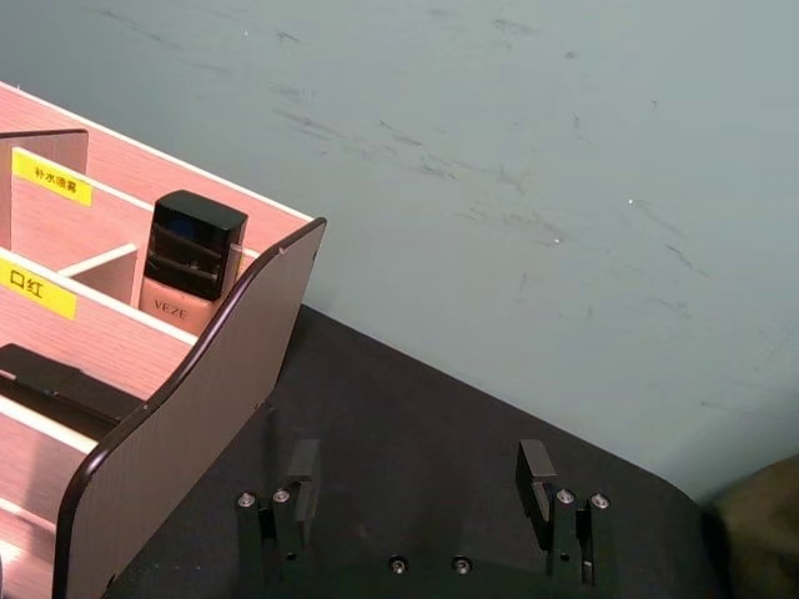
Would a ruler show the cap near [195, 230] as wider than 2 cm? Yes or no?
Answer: Yes.
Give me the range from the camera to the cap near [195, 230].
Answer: 223 mm.
